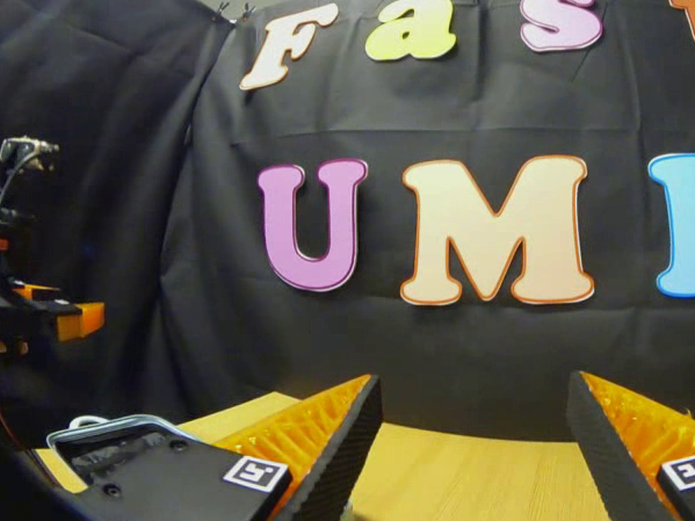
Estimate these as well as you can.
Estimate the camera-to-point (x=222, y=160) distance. 40.4 inches.
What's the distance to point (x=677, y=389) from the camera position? 18.2 inches.
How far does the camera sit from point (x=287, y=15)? 39.8 inches.
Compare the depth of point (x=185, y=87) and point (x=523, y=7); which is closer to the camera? Point (x=523, y=7).
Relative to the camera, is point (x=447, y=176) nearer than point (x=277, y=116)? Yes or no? Yes.
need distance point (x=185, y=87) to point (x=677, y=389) 63.9 inches.
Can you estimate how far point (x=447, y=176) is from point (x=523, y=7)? 21.3 inches.
